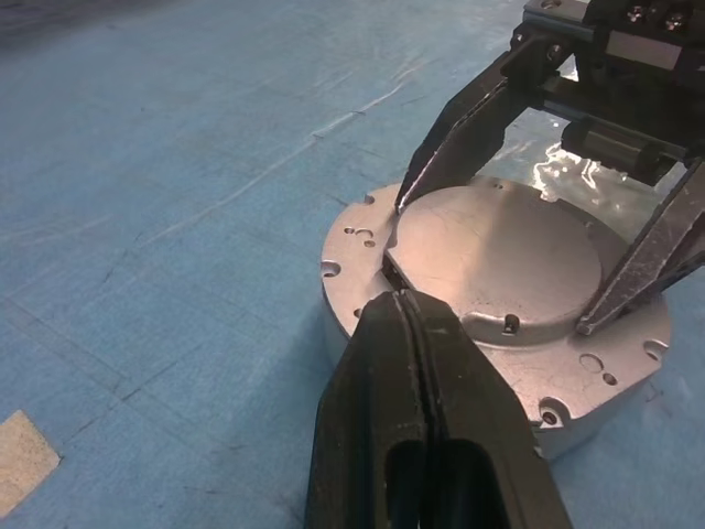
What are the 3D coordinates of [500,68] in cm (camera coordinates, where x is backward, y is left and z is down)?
(-13.4, -4.5, -6.1)

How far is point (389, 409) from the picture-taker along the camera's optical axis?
0.061m

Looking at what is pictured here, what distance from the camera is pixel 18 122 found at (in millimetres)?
237

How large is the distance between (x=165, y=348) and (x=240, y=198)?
7.7cm

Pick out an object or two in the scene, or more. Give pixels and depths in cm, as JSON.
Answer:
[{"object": "motor housing", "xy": [346, 289], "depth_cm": 11.3}]

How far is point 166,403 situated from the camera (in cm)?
12.5

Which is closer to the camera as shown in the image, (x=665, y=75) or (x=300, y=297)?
(x=665, y=75)

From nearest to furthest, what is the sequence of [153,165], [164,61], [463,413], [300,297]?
[463,413] → [300,297] → [153,165] → [164,61]

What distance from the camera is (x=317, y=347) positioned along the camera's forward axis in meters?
0.139

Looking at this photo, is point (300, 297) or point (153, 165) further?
point (153, 165)

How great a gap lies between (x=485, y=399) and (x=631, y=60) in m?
0.116

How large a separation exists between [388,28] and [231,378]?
302 millimetres

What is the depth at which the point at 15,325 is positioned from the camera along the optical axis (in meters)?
0.144

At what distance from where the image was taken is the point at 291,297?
0.154 m

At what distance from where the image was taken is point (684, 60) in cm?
11.2

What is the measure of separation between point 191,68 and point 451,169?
8.92 inches

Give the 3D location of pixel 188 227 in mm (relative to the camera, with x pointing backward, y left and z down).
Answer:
(-177, 68, -16)

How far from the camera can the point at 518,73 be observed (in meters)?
0.136
